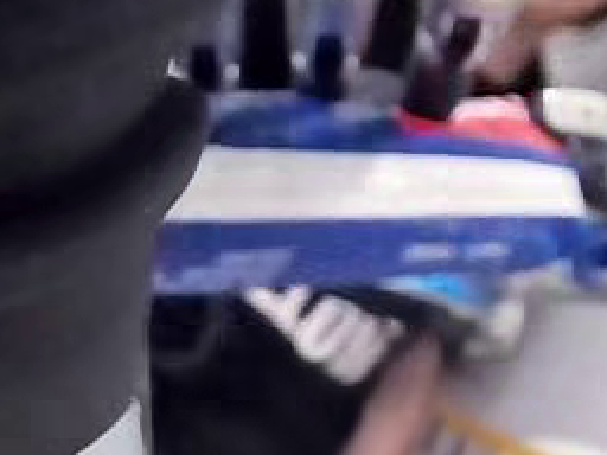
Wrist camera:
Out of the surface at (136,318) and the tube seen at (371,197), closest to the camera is the surface at (136,318).
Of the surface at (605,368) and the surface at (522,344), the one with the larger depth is the surface at (522,344).
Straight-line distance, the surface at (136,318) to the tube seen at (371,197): 11 centimeters.
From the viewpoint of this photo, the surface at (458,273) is 20 centimeters away.
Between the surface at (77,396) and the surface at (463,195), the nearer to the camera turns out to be the surface at (77,396).
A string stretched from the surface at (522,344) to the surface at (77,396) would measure 73 centimeters.
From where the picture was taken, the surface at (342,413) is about 84 centimeters away.
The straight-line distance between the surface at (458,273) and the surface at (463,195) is 2 centimeters.
